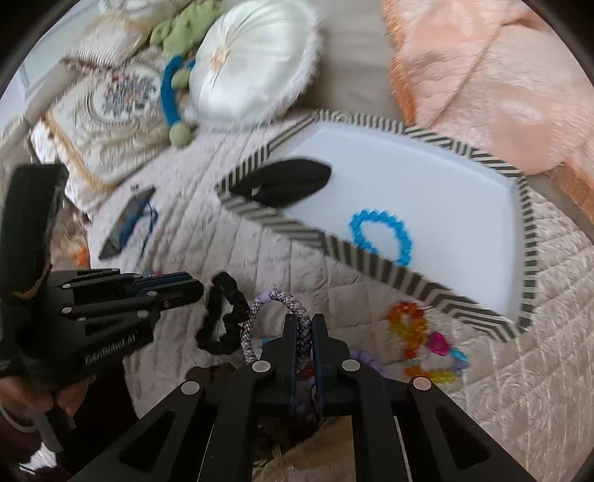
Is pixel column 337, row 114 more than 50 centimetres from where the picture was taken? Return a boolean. False
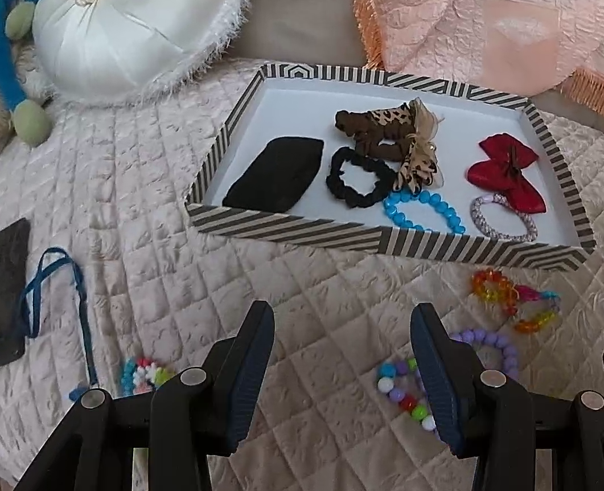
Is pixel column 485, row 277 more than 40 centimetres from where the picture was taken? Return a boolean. False
